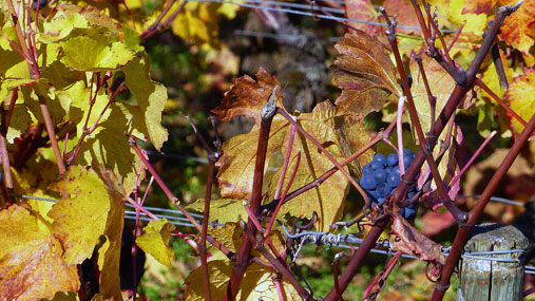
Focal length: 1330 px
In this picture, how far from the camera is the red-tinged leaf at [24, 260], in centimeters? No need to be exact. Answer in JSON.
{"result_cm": 127}

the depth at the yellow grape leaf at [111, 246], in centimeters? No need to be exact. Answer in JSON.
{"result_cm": 131}

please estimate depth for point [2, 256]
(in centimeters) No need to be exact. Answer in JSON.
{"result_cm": 126}

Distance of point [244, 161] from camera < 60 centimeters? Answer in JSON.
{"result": false}

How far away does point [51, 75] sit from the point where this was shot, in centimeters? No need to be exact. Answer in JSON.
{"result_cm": 133}

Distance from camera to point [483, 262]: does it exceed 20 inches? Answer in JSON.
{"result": true}

